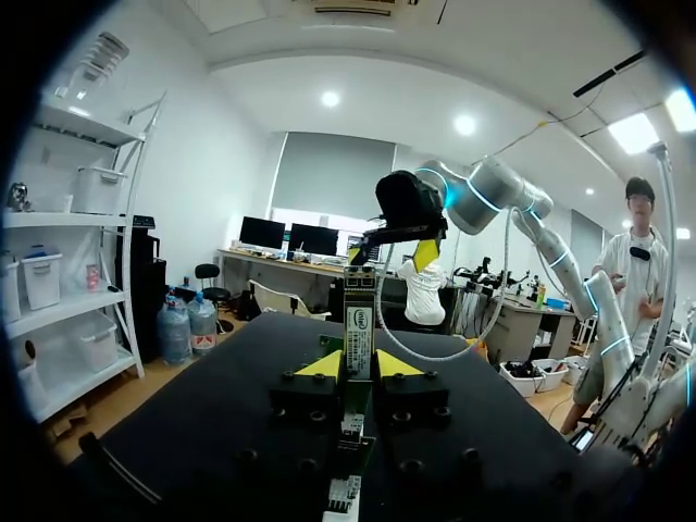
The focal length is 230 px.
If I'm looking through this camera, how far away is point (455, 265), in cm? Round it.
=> I'd estimate 294 cm.
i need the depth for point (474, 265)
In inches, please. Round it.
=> Somewhere near 115 in.
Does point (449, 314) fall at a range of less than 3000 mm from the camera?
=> Yes.
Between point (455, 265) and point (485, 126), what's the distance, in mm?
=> Straight line: 1857 mm.
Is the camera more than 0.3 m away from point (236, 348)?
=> Yes.
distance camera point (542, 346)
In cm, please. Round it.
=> 165 cm, roughly.
